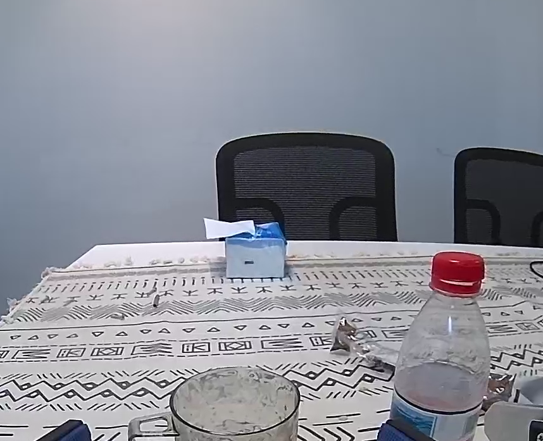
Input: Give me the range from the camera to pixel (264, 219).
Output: 1.2 m
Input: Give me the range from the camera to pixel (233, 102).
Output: 1.8 m
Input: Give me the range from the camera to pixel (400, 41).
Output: 1.7 m
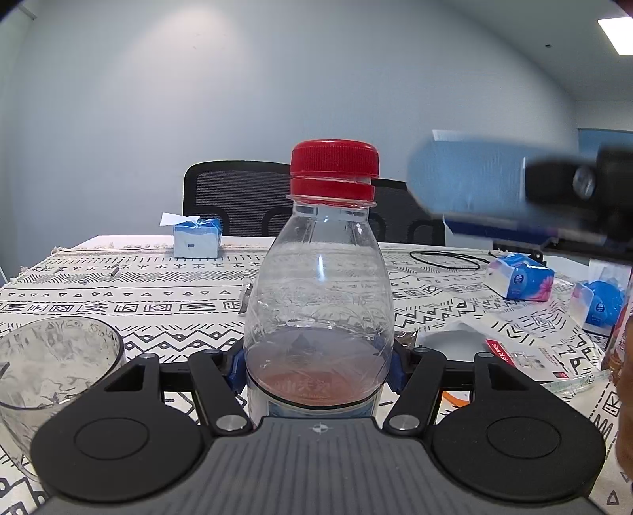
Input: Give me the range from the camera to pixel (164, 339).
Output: 0.3 m
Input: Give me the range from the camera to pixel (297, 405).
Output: 0.1 m
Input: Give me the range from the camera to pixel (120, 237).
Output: 0.7 m
